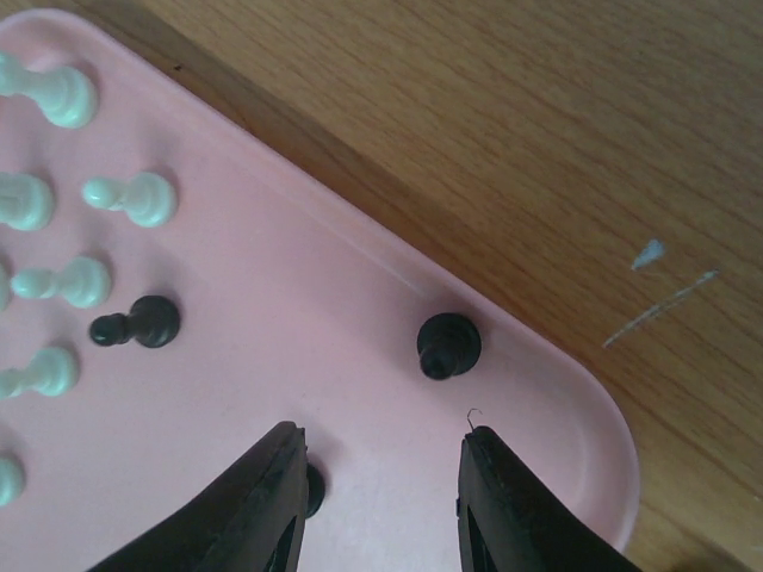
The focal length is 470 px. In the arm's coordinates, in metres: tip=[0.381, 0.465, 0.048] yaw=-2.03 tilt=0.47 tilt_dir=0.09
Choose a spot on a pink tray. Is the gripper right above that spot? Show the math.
Pink tray: pixel (305, 300)
Where the gripper would land: (415, 410)
Error right in the image ≈ -0.029 m
Error up in the image ≈ 0.028 m
Image right, in the arm's axes = (cos(yaw), sin(yaw)) = (cos(-2.03), sin(-2.03)) = (-0.443, -0.896)
Image up, in the arm's axes = (-sin(yaw), cos(yaw)) = (0.896, -0.443)
Move = error right · image right + error up · image up = -0.029 · (-0.443, -0.896) + 0.028 · (0.896, -0.443) = (0.038, 0.014) m
Goal = tip + move = (0.381, 0.465) + (0.038, 0.014) = (0.419, 0.479) m
Length of the move = √(0.038² + 0.014²) = 0.040 m
Lined up (within 0.02 m)? 0.040 ≥ 0.02, so no
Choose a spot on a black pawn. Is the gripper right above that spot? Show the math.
Black pawn: pixel (152, 322)
Where the gripper would land: (415, 410)
Error right in the image ≈ -0.074 m
Error up in the image ≈ 0.021 m
Image right, in the arm's axes = (cos(yaw), sin(yaw)) = (cos(-2.03), sin(-2.03)) = (-0.443, -0.896)
Image up, in the arm's axes = (-sin(yaw), cos(yaw)) = (0.896, -0.443)
Move = error right · image right + error up · image up = -0.074 · (-0.443, -0.896) + 0.021 · (0.896, -0.443) = (0.052, 0.057) m
Goal = tip + move = (0.381, 0.465) + (0.052, 0.057) = (0.433, 0.522) m
Length of the move = √(0.052² + 0.057²) = 0.077 m
Lined up (within 0.02 m)? 0.077 ≥ 0.02, so no
